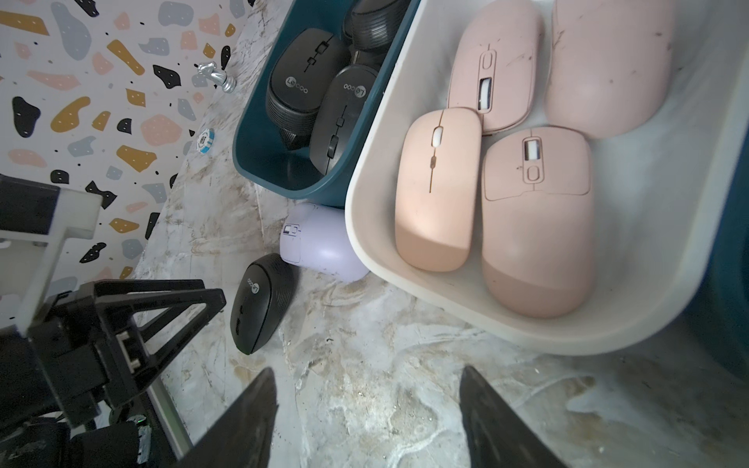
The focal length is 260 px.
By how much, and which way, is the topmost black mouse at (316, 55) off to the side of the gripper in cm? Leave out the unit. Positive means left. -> +5
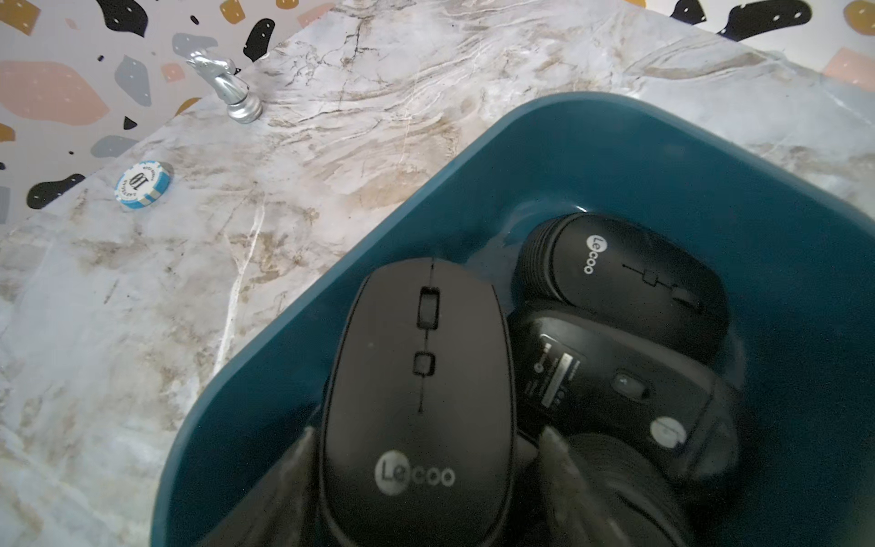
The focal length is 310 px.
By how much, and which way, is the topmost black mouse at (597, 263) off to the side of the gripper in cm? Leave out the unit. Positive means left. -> -8
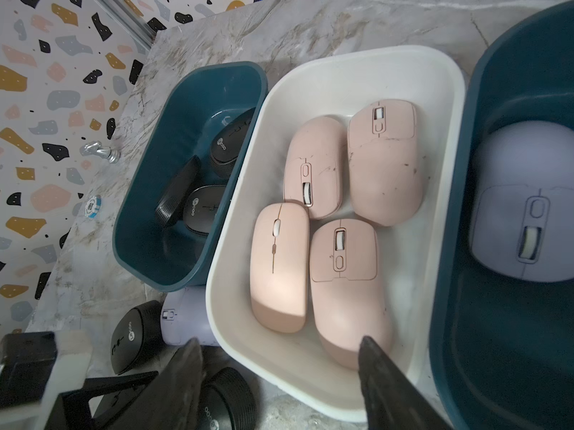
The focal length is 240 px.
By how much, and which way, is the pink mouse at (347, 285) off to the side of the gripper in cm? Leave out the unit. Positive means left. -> -5
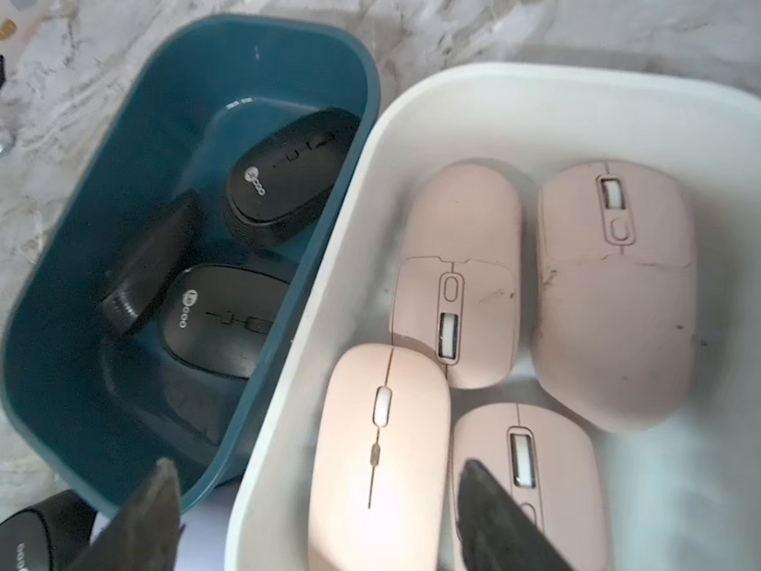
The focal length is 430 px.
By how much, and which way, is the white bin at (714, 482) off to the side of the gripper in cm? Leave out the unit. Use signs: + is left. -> -14
